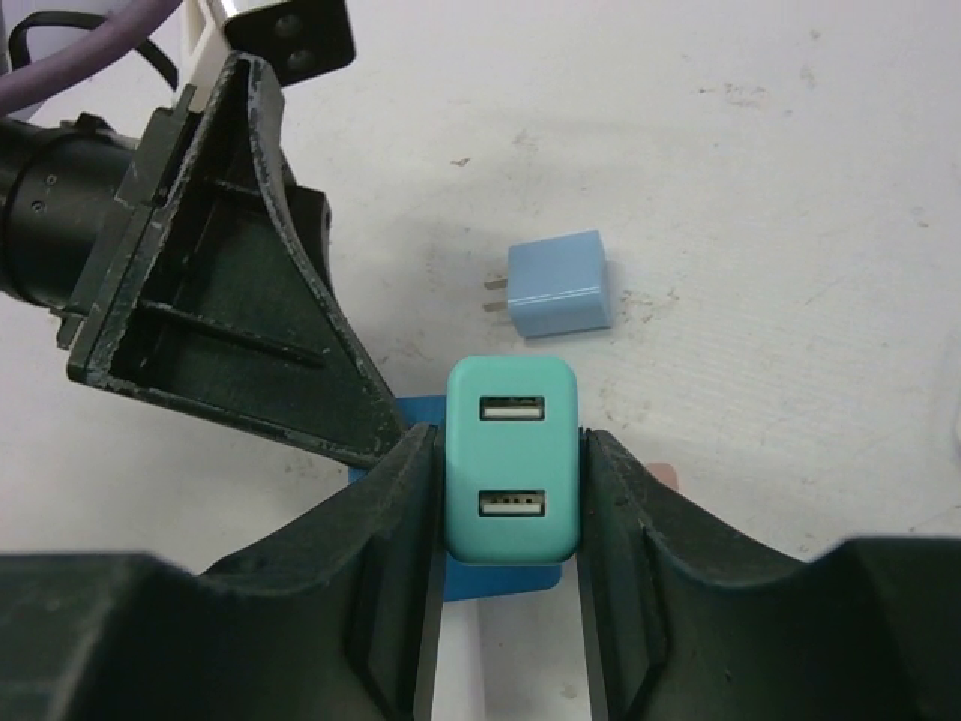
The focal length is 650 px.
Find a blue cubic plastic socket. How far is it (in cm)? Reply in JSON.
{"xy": [557, 269], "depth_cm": 28.7}
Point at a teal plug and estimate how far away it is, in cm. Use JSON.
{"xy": [512, 517], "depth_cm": 12.1}
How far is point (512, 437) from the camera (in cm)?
12.4
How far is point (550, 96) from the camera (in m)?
0.39
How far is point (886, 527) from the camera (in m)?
0.23
